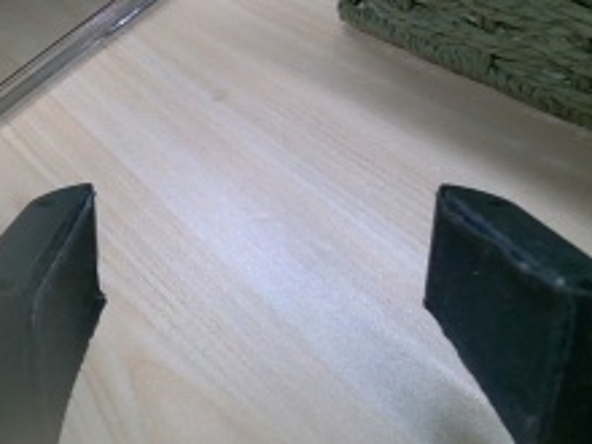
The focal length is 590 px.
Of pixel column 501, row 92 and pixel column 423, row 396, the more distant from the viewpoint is pixel column 501, row 92.
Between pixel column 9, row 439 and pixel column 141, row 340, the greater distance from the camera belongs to pixel column 141, row 340.
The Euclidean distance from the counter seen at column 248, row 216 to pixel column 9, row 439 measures 4.3 inches.
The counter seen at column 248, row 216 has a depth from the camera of 6.9 inches.
